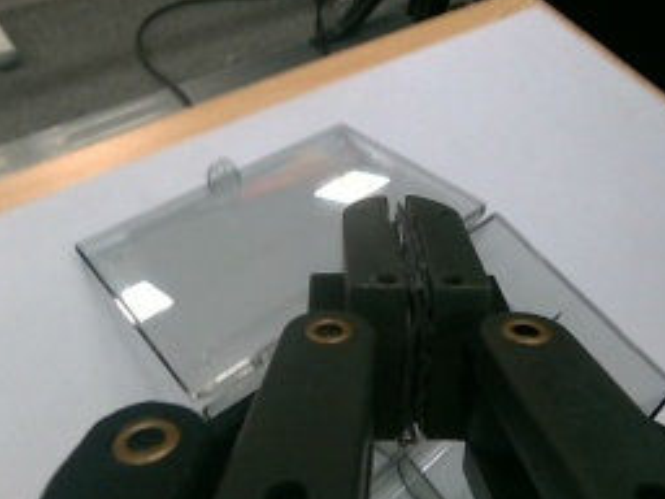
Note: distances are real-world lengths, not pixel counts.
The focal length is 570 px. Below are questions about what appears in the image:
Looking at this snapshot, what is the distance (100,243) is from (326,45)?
1258 mm

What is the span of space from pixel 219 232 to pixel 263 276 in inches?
1.68

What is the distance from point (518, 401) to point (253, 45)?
147.8cm

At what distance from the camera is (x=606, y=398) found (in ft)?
0.20

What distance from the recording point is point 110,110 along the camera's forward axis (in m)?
1.23

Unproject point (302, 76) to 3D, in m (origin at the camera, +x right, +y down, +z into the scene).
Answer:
(-0.022, -0.129, 0.427)

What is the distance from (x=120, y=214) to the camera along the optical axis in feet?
1.05

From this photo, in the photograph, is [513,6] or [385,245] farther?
[513,6]

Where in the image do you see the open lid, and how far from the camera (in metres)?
(250,261), 0.301 metres

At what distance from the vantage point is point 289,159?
358 millimetres

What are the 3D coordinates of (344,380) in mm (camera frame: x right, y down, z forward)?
(1, 16, 68)

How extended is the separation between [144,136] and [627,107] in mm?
375

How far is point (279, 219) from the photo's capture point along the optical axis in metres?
0.33

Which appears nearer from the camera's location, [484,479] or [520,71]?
[484,479]

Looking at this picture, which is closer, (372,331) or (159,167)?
(372,331)

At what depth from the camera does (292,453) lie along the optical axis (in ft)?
0.18

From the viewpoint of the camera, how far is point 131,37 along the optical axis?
137.5 cm

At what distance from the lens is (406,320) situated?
0.281 ft
